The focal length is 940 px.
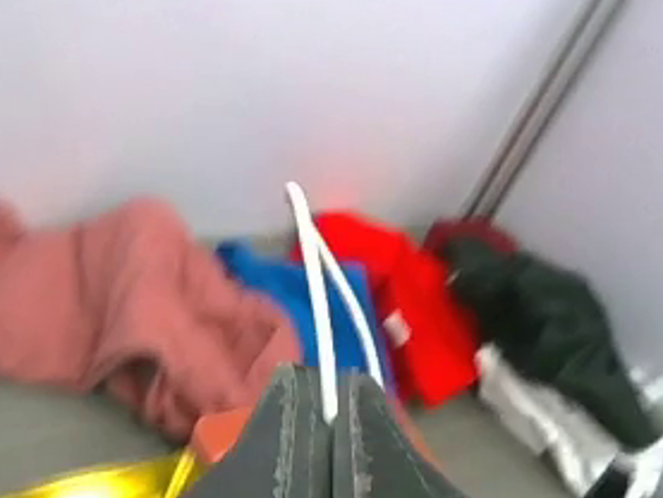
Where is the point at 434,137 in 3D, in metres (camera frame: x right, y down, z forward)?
(0.110, -0.119, 1.010)

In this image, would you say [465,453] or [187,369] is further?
[465,453]

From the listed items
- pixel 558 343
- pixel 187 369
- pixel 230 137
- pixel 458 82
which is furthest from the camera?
pixel 458 82

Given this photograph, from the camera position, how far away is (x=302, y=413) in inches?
4.62

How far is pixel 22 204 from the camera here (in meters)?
0.823

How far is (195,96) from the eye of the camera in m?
0.825

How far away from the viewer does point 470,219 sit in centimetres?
111.8

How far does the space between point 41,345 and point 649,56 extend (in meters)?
0.632

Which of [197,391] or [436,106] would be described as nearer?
[197,391]

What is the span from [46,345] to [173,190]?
0.213 metres

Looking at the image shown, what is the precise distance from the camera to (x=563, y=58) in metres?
0.985

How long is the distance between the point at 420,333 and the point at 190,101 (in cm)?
29.9

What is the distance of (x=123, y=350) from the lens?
2.279 ft

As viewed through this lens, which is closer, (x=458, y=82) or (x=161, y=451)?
(x=161, y=451)

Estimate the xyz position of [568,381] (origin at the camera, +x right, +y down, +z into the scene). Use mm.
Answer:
(210, 118, 825)

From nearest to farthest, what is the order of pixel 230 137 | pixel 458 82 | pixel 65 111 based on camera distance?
pixel 65 111
pixel 230 137
pixel 458 82

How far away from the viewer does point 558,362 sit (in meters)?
0.830

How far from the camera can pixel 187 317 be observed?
29.23 inches

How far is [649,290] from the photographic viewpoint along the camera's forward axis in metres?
0.936

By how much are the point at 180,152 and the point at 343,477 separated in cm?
78.8

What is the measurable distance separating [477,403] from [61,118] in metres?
0.473

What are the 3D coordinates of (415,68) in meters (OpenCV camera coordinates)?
(0.082, -0.176, 0.921)

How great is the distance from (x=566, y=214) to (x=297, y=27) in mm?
379
